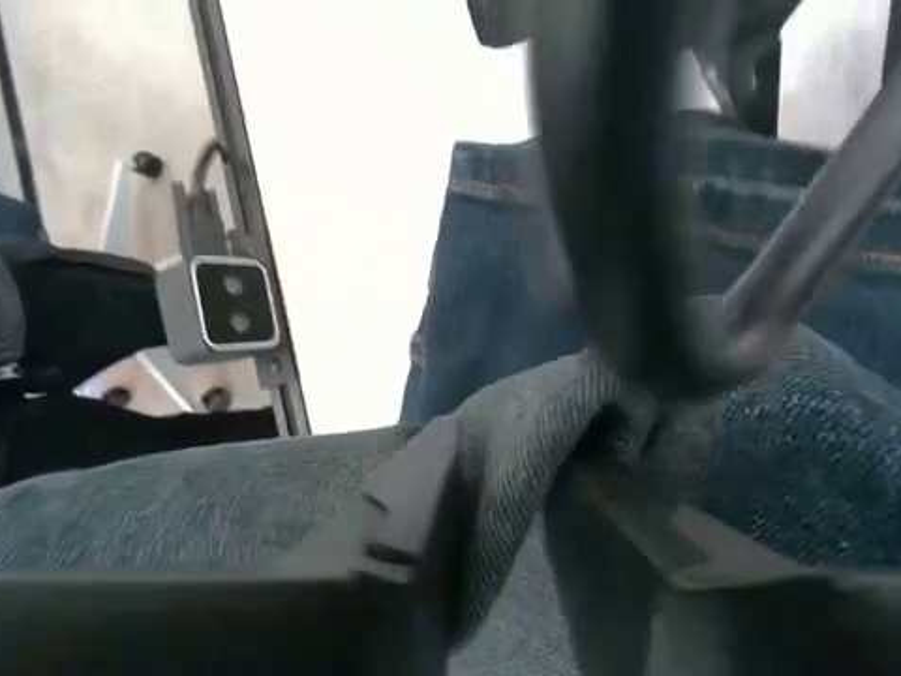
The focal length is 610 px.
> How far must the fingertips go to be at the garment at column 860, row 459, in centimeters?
6.1
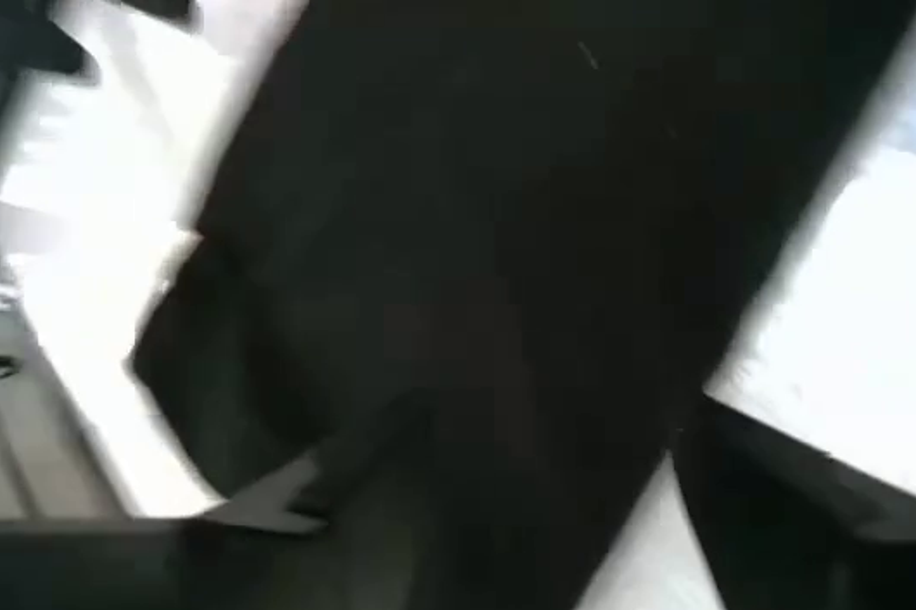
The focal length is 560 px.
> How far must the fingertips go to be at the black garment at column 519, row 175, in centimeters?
13.3
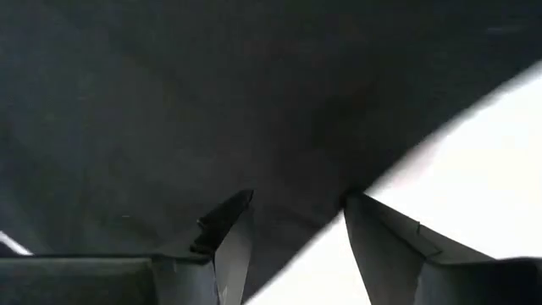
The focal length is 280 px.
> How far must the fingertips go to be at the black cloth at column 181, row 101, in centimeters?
6.5
